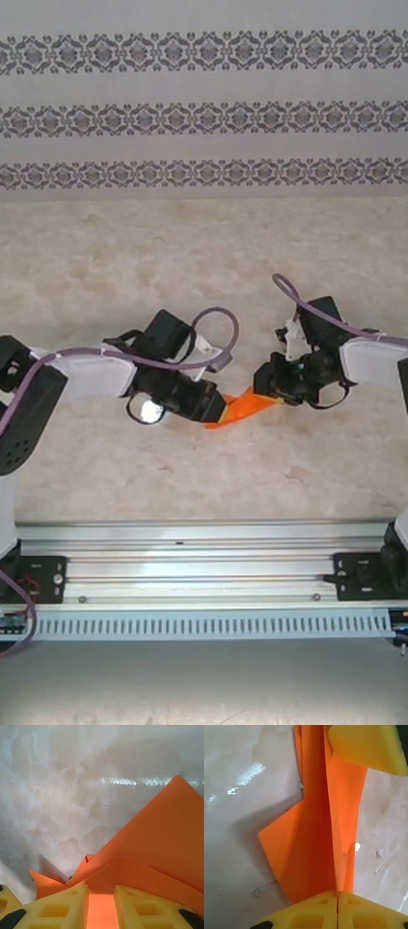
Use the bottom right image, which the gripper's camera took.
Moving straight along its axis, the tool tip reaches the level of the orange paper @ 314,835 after 0.02 meters.
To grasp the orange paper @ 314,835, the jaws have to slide left.
